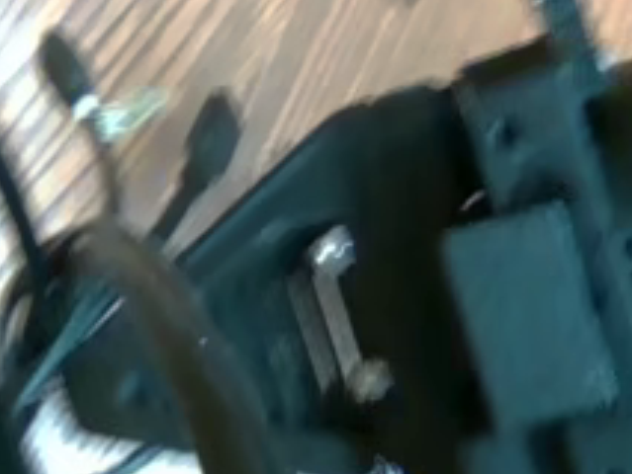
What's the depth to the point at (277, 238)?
6 in.
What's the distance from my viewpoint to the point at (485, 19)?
16 in.
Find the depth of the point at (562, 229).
5 in.
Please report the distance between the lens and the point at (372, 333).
6 in.
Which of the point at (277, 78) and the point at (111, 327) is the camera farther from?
The point at (277, 78).
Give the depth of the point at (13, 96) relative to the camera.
12 in.
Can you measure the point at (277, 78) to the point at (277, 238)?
9 in.
